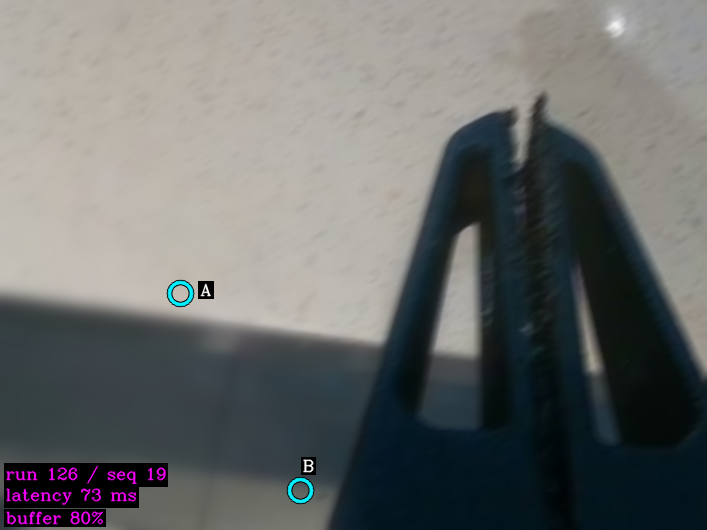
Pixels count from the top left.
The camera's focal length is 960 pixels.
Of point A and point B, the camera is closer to point A.
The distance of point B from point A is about 821 mm.
